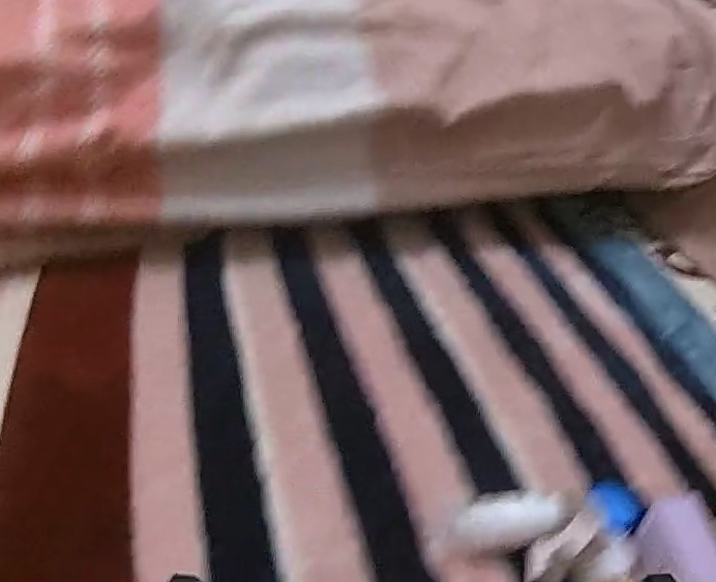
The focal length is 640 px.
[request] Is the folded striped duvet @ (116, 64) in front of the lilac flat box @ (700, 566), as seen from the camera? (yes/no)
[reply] no
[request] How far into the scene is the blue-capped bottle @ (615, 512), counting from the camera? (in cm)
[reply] About 28.9 centimetres from the camera.
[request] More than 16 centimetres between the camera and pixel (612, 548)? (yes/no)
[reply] yes
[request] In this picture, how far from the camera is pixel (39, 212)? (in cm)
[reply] It's about 39.4 centimetres away.
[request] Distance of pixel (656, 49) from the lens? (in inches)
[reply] It's 20.7 inches away.
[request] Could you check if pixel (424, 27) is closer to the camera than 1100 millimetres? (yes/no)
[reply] yes
